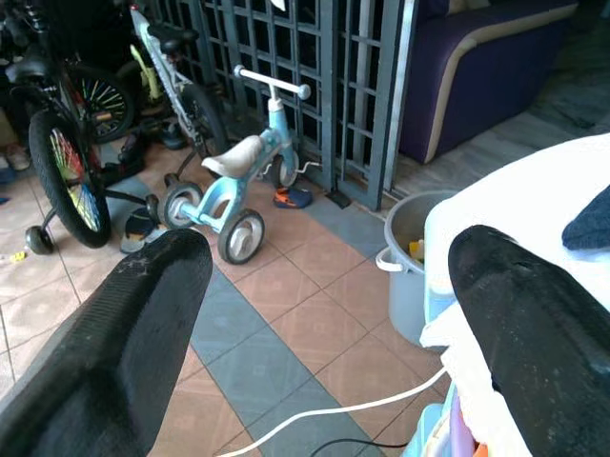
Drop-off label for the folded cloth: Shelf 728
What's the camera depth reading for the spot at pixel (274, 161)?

Approximately 138.7 centimeters

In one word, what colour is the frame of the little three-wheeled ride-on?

Blue

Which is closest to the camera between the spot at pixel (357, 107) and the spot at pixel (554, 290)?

The spot at pixel (554, 290)

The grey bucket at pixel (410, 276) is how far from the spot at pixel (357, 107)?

Approximately 63.2 centimeters

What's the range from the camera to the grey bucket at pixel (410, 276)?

Approximately 81.1 centimeters

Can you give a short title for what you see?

Bikes parked by a metal gate

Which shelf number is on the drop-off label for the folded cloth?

Shelf 728

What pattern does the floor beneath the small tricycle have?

It is laid with square tiles, with a band of contrasting tiles running between the others.

